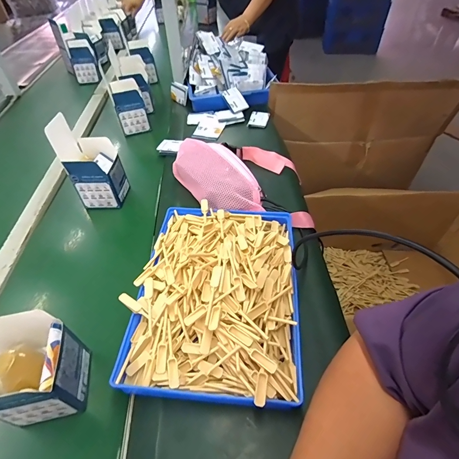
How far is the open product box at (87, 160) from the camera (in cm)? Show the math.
Edge pixels: (60, 112), (114, 208)
Actual size ≈ 22.7 cm
Size in the image = √((114 − 60)² + (208 − 112)²) = 110 px
Focal length ≈ 300 px
Depth = focal length × actual size / size in the image = 300 × 22.7 / 110 = 61.9 cm
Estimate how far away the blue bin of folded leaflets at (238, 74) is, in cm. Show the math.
Edge pixels: (189, 75), (276, 75)
Actual size ≈ 28.0 cm
Size in the image = 276 − 189 = 87 px
Depth = focal length × actual size / size in the image = 300 × 28.0 / 87 = 96.6 cm
